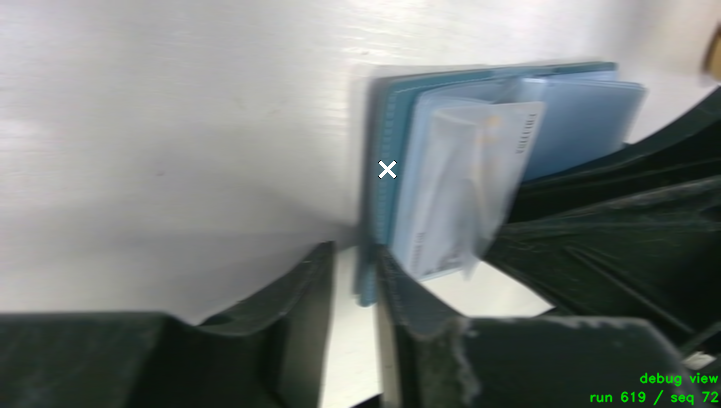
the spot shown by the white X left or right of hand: right
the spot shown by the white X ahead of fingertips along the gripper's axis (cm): 1.9
